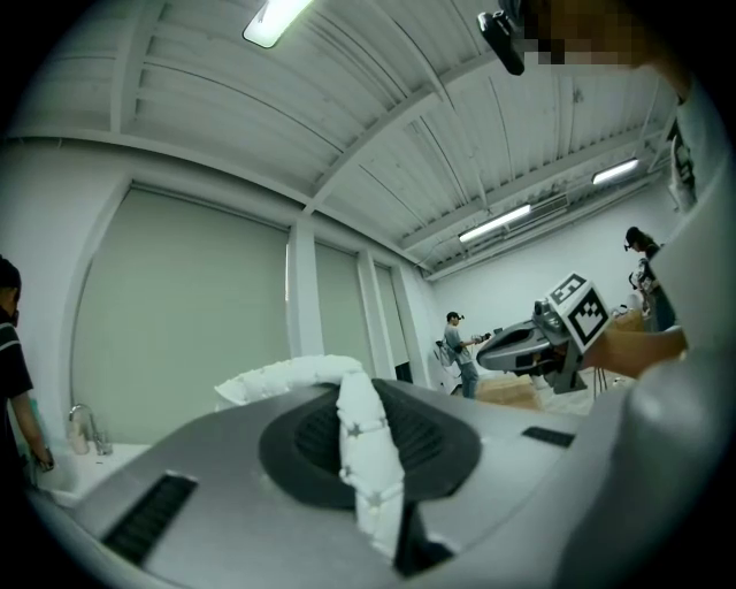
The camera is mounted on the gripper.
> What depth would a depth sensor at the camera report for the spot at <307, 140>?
3.7 ft
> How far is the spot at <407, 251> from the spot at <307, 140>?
7.4 ft
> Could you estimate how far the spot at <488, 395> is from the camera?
4.1 ft
